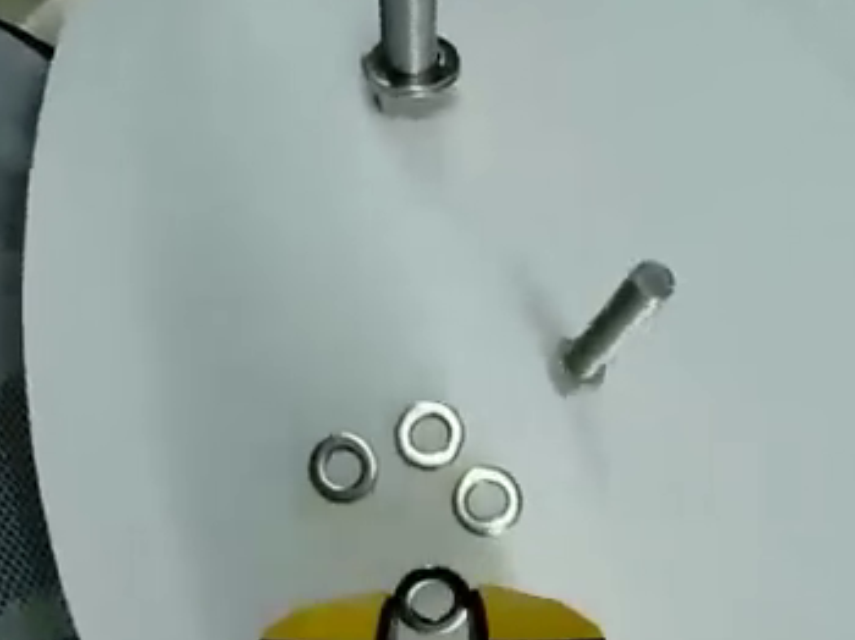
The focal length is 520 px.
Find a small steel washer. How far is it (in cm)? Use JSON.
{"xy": [428, 411], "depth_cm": 14.7}
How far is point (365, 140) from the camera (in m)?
0.178
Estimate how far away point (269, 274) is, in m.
0.163
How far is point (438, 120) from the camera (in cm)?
18.0
